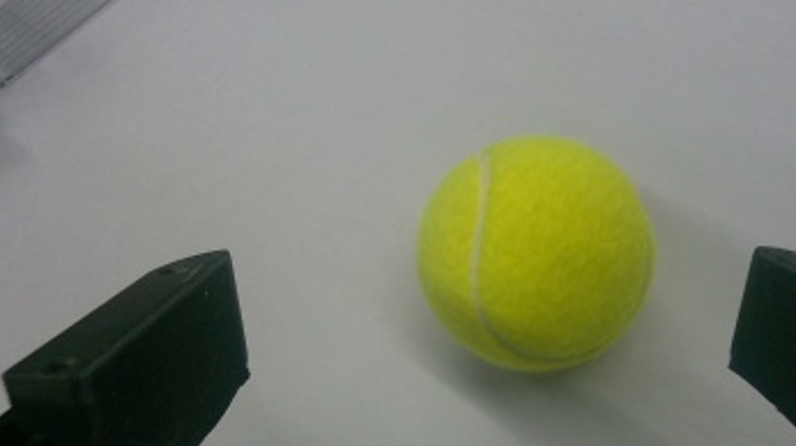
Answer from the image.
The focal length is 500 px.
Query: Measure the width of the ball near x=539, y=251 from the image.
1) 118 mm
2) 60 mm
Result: 2
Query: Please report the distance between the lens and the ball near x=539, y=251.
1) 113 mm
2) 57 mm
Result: 1
